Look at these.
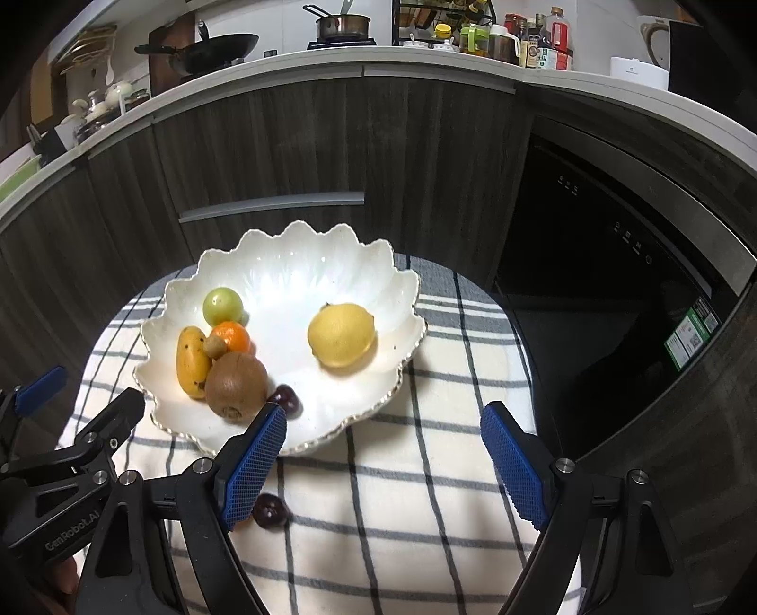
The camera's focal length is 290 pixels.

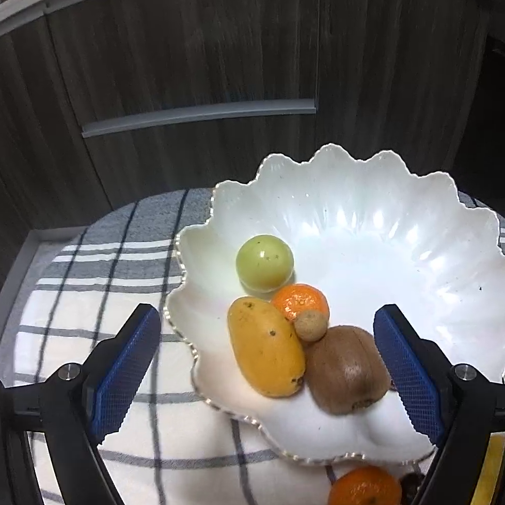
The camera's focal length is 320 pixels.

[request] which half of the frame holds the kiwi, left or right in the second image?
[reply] Right
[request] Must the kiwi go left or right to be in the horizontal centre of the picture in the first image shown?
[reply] Right
